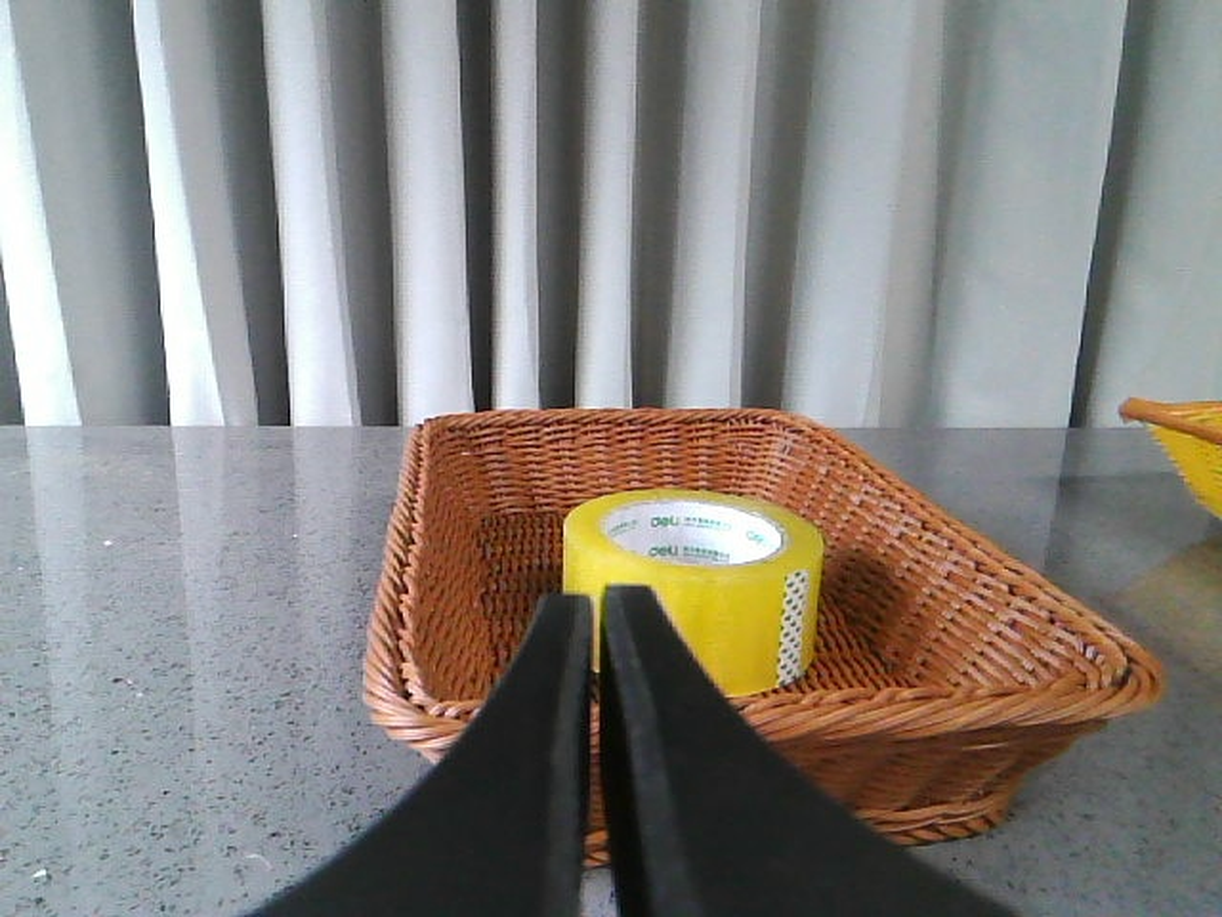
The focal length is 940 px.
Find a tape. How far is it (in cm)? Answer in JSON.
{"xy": [749, 616], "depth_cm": 34.7}
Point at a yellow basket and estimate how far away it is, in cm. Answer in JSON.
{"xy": [1186, 428], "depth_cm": 54.6}
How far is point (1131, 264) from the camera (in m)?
0.737
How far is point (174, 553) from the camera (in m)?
0.488
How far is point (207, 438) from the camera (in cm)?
68.1
